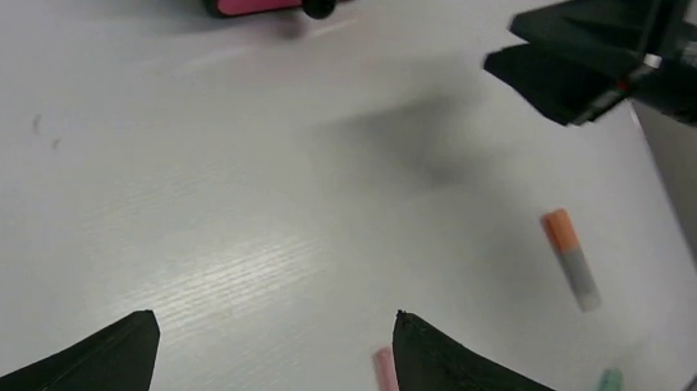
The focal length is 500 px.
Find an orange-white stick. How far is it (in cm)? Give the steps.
Position in the image: (569, 257)
Opposite edges: (551, 211), (593, 308)
Apparent span = √((593 − 551)² + (308 − 211)²) = 106 px
Actual span ≈ 12.2 cm
Depth = focal length × actual span / apparent span = 500 × 12.2 / 106 = 57.5 cm
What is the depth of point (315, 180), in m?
0.41
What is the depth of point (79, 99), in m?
0.33
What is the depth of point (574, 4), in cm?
33.3
